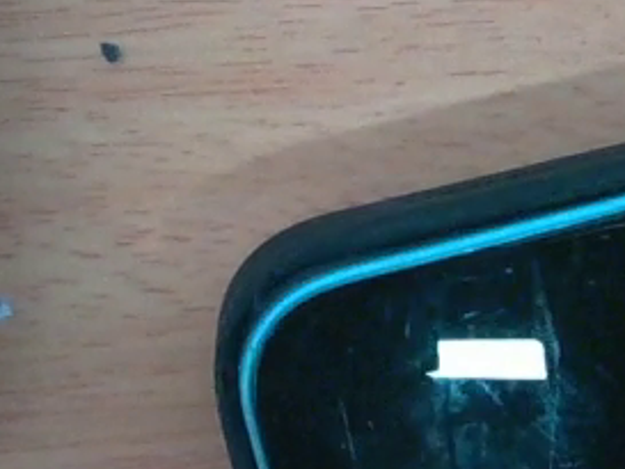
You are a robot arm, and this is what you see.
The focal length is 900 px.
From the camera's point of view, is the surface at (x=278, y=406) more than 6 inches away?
no

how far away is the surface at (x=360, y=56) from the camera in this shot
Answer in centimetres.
9.6

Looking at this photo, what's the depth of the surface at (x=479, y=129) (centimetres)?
10.0

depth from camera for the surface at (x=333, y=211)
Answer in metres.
0.100

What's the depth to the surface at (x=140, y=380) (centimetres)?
10.2

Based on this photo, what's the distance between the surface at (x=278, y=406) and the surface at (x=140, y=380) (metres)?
0.019

